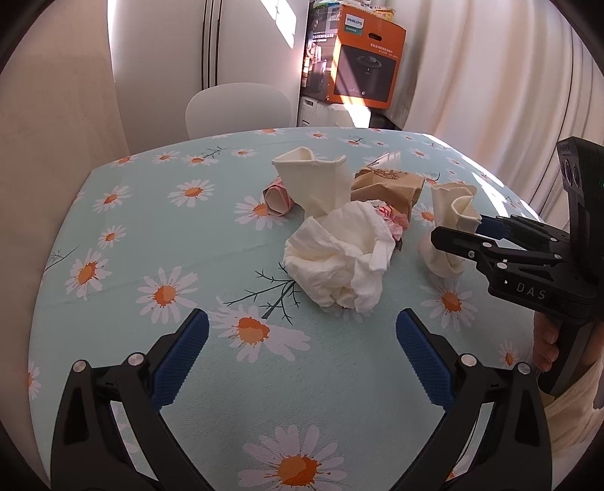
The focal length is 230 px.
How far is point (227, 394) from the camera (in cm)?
11.4
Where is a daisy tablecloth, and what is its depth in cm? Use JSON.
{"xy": [151, 234], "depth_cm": 20.1}
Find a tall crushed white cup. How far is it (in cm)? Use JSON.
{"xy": [313, 178], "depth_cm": 15.9}
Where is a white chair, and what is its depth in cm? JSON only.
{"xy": [238, 110], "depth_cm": 70.6}
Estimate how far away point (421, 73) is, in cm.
83.7
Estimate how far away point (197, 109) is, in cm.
63.8
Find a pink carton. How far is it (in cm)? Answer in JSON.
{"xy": [278, 196], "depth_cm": 22.3}
